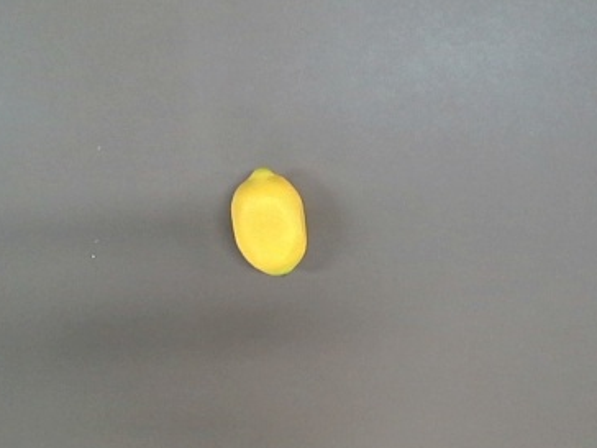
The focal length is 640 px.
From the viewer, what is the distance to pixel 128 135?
1.873 ft

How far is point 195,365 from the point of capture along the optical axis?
1.967 ft

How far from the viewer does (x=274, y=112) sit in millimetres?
557

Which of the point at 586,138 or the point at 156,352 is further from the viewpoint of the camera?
the point at 156,352

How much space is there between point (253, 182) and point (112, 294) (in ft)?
0.585

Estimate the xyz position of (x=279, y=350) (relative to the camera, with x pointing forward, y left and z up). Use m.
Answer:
(0.591, 0.017, -0.118)

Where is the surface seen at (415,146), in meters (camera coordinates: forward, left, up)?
(0.552, -0.103, 0.067)

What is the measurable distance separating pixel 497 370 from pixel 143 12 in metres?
0.447

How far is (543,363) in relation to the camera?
1.878 feet

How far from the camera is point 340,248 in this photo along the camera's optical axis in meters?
0.572

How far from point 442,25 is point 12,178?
0.398 metres

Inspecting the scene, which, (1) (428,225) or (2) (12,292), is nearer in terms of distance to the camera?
(1) (428,225)

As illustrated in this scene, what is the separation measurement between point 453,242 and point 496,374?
13.5 cm

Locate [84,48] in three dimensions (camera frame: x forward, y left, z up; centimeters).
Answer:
(56.2, 18.1, 14.9)

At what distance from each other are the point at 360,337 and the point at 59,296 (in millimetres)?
279

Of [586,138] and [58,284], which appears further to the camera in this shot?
[58,284]

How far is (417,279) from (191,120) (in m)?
0.245

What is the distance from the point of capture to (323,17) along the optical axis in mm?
541

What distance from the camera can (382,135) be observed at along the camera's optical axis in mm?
552

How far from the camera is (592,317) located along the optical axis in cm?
56.2

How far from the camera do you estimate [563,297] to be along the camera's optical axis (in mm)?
562
